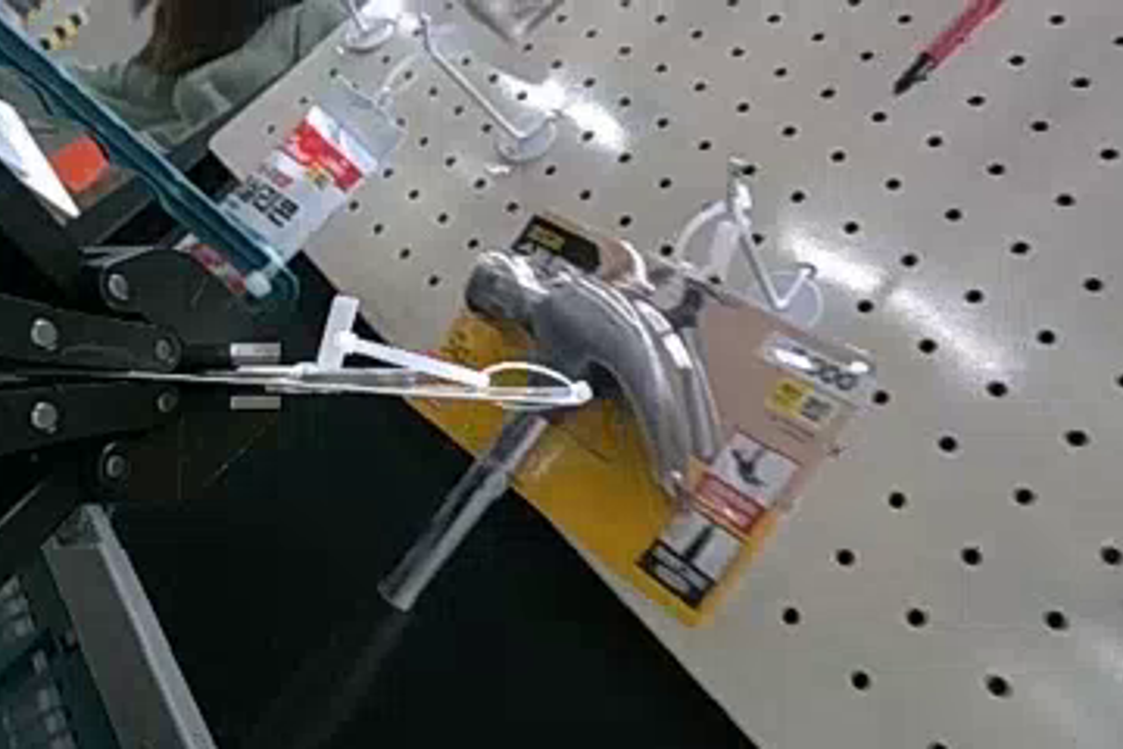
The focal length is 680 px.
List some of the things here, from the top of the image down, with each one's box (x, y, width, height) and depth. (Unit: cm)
white peg hook: [343, 0, 53, 53], 46.4 cm
white peg hook: [418, 12, 140, 150], 38.0 cm
white peg hook: [674, 159, 150, 169], 29.0 cm
packaged metal faucet: [418, 215, 455, 409], 20.1 cm

